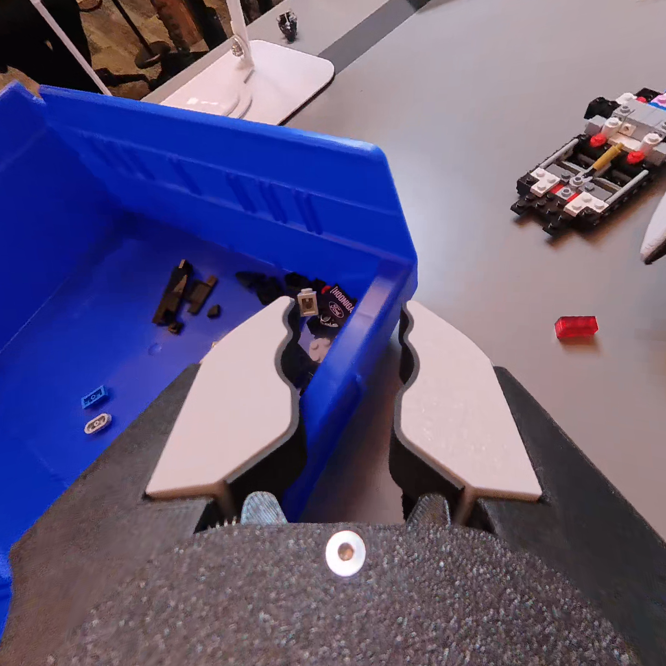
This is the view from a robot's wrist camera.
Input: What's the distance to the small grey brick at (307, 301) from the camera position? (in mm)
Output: 201
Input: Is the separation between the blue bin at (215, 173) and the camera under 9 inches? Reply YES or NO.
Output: YES
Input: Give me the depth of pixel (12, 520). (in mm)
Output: 167
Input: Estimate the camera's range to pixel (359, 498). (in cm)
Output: 16.5
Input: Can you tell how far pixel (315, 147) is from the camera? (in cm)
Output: 12.7
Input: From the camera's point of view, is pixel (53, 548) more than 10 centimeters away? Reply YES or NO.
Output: NO
